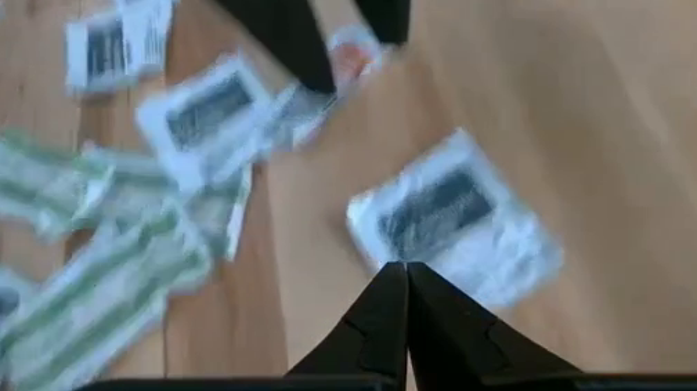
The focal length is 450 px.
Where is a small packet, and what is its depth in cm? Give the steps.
Position in the image: (35, 183)
Edges: (17, 217), (49, 149)
Size in pixels = sqrt((49 - 17)**2 + (217 - 149)**2) = 75 px
Physical size ~ 3.3 cm
Depth = focal length * physical size / size in pixels = 450 * 3.3 / 75 = 19.8 cm
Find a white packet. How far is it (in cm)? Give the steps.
Position in the image: (444, 217)
Edges: (403, 170), (500, 305)
Size in pixels = sqrt((500 - 403)**2 + (305 - 170)**2) = 166 px
Physical size ~ 5.6 cm
Depth = focal length * physical size / size in pixels = 450 * 5.6 / 166 = 15.2 cm
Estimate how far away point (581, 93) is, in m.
0.160
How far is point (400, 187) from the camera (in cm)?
15.8
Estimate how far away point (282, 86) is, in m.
0.188
